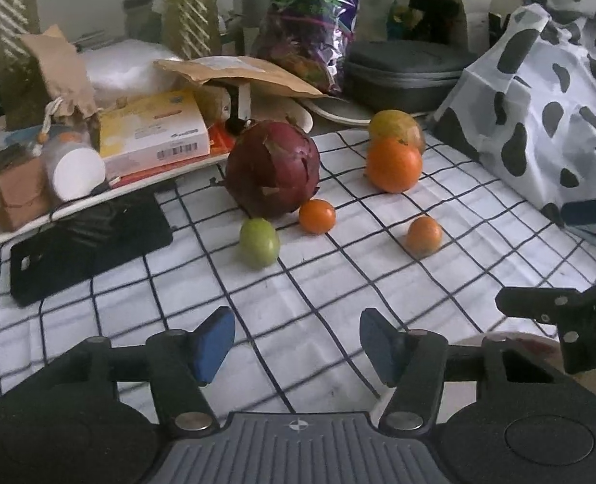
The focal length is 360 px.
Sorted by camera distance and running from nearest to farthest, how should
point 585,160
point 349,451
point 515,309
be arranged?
point 349,451 < point 515,309 < point 585,160

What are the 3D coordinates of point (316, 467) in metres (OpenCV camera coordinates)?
(0.003, 0.034, 0.046)

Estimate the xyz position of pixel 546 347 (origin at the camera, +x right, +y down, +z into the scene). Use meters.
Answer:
(0.157, 0.068, 0.180)

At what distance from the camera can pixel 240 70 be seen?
0.312 meters

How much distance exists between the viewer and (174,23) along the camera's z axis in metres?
0.366

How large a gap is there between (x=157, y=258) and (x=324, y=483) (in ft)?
0.801

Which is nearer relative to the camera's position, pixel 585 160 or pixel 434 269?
pixel 434 269

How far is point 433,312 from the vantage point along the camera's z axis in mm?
236

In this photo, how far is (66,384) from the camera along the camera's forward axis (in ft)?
0.216

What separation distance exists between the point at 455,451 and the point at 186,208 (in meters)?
0.287

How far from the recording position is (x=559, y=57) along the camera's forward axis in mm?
346

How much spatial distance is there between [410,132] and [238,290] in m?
0.226

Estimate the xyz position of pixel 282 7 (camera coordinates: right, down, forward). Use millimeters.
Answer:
(-19, -290, 373)

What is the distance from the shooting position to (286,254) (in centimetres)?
26.8

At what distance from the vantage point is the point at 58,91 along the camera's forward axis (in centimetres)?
25.6

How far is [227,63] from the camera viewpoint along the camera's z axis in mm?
339

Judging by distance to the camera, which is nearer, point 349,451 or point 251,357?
point 349,451

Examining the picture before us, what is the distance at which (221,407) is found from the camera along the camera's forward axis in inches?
7.28

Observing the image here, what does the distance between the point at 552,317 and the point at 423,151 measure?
247 mm

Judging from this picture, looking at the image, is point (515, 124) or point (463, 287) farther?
point (515, 124)

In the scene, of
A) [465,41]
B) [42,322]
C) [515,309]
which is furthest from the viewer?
[465,41]

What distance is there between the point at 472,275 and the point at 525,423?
0.230 m

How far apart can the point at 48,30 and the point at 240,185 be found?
381 millimetres
